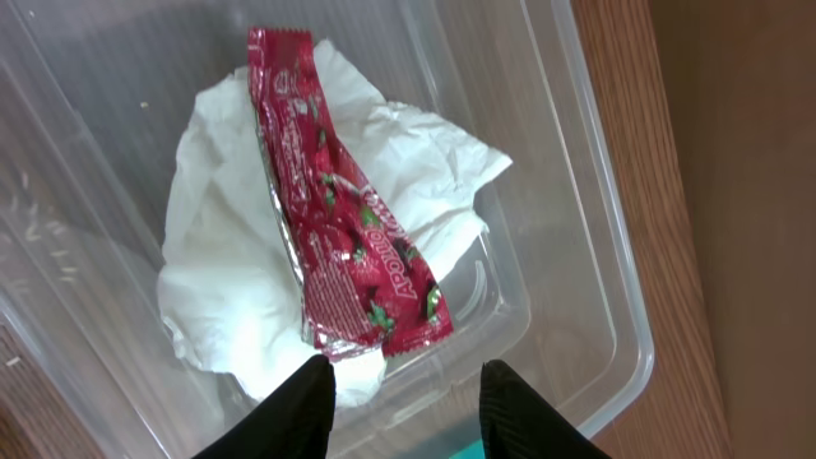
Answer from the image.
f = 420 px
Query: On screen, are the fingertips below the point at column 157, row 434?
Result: No.
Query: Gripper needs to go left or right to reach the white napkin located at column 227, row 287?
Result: Left.
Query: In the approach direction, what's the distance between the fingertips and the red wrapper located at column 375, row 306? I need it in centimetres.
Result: 7 centimetres.
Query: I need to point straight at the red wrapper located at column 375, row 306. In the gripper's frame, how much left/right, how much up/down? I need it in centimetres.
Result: 1 centimetre left; 3 centimetres down.
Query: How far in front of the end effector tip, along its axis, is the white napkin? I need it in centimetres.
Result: 8 centimetres.
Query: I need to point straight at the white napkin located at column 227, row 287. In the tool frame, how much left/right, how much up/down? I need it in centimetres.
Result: 8 centimetres left; 3 centimetres down.
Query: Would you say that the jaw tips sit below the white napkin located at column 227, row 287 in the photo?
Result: Yes.
